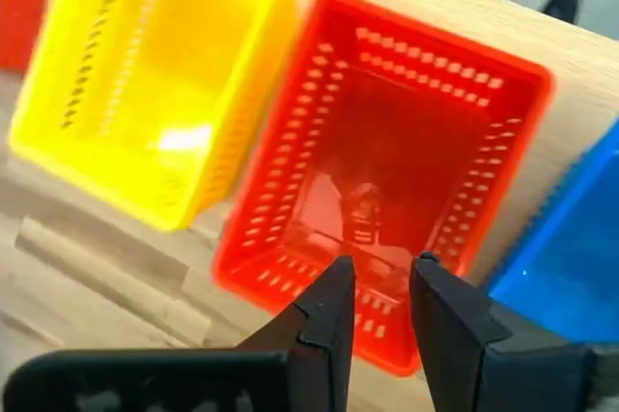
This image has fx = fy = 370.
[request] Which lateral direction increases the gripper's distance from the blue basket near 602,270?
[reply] Left
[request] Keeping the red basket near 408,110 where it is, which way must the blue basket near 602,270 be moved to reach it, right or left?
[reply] Left
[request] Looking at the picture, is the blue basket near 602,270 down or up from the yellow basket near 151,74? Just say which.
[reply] Down
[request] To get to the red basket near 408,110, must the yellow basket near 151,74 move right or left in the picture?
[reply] Right
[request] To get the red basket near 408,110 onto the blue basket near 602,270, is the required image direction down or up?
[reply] Down
